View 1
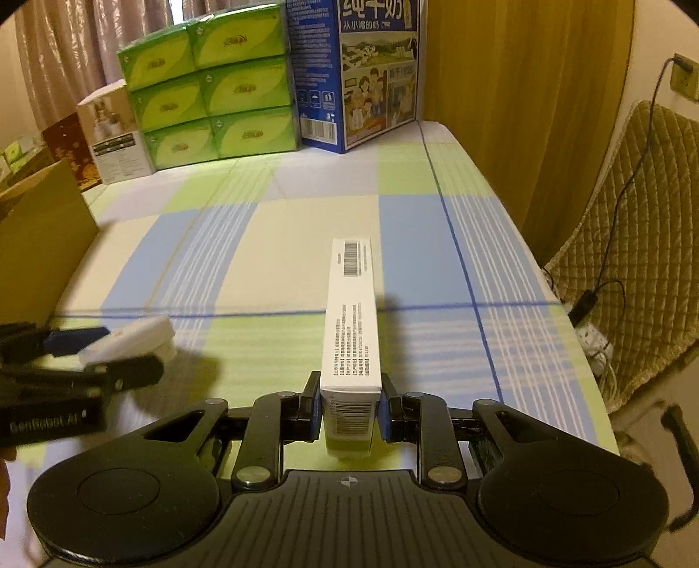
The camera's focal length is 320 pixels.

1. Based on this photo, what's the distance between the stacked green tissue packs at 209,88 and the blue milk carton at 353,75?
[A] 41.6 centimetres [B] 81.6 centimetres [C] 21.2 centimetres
[C]
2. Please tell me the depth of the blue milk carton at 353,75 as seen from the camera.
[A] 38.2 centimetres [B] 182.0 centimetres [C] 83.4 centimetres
[A]
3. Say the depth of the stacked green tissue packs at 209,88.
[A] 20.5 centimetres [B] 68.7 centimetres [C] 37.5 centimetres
[C]
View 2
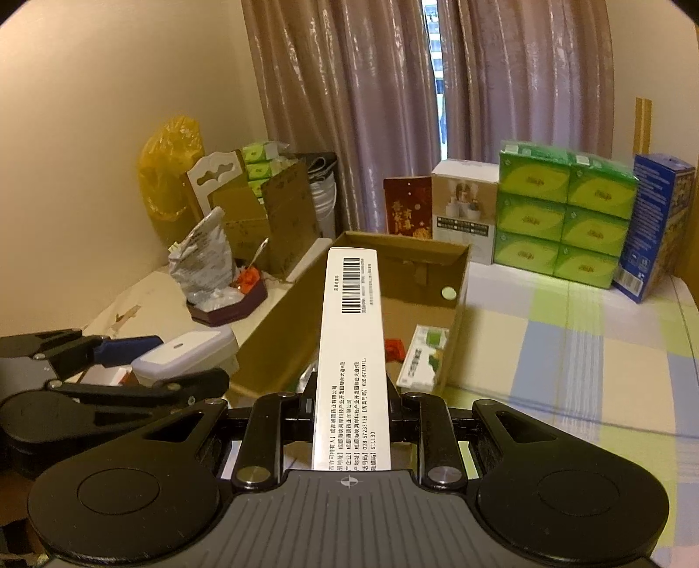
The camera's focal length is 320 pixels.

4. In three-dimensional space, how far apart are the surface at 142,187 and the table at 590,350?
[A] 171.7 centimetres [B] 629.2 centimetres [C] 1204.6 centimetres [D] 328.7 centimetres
[A]
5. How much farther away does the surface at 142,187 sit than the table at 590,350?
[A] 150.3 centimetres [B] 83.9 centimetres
[B]
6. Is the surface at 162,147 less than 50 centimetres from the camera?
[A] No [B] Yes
[A]
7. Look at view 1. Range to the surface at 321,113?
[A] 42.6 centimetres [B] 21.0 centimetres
[A]
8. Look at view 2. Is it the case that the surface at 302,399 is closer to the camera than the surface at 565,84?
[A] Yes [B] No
[A]
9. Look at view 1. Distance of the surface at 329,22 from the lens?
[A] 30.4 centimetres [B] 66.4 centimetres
[A]
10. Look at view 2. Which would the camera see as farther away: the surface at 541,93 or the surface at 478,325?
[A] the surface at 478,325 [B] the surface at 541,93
[B]
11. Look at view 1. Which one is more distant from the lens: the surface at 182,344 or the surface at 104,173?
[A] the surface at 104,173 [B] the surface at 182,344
[A]
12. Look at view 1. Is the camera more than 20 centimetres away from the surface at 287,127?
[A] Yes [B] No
[A]
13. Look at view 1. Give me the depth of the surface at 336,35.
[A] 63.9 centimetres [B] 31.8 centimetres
[B]
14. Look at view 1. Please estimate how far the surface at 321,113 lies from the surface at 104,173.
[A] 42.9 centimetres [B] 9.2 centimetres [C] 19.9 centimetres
[A]
